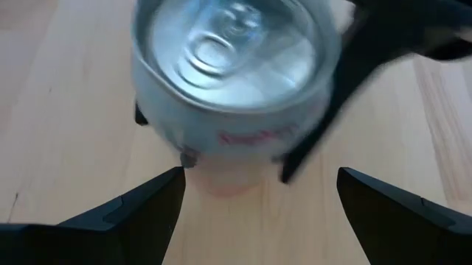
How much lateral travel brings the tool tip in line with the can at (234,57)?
1.1 cm to the left
